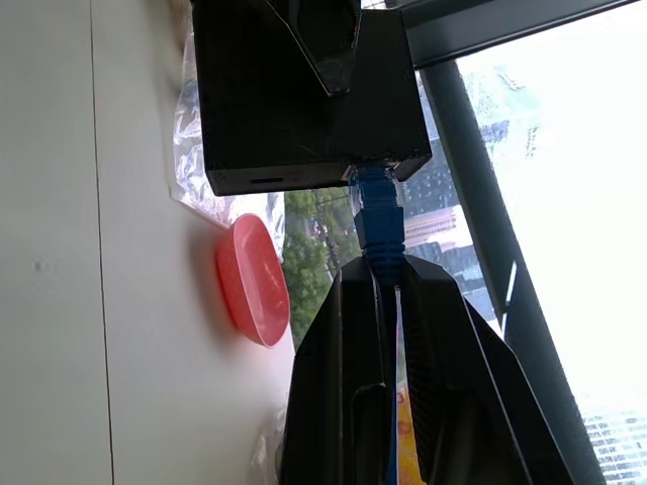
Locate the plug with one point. (375, 215)
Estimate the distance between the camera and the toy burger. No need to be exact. toy burger not visible
